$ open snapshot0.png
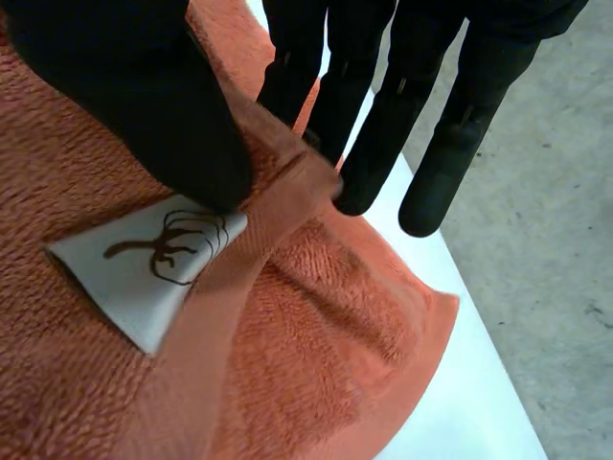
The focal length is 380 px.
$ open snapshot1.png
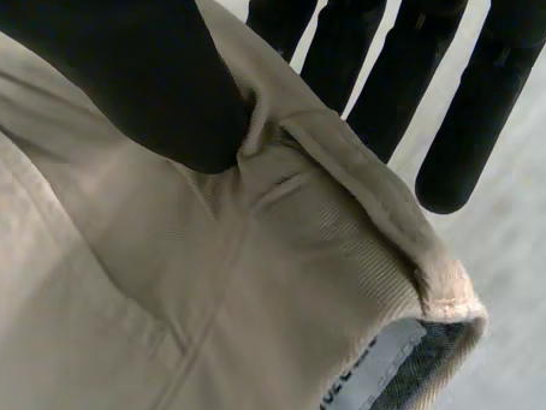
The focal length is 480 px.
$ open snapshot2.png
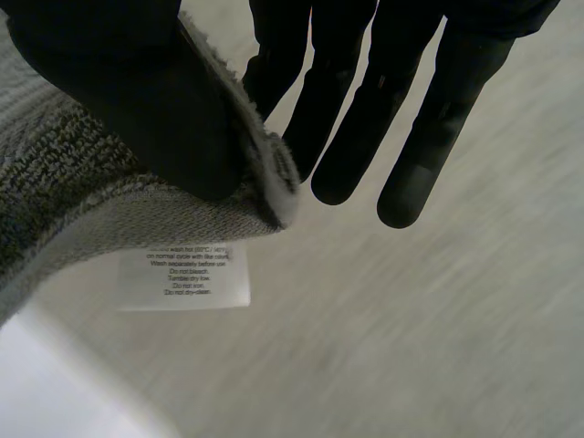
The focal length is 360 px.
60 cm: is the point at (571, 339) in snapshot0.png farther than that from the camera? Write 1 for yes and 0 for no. 0
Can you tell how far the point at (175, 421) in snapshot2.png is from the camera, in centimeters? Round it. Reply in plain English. Its depth is about 58 cm.
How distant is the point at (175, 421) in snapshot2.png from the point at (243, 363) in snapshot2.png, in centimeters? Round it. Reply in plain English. Around 14 cm, point to point.
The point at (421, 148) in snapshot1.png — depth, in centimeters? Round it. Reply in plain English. About 61 cm.
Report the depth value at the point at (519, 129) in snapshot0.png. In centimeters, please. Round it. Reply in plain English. Its depth is about 41 cm.
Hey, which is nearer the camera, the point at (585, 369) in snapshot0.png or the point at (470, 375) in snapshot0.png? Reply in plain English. Should be the point at (470, 375) in snapshot0.png.
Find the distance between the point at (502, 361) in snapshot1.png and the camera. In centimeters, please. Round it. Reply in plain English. Somewhere near 53 cm.
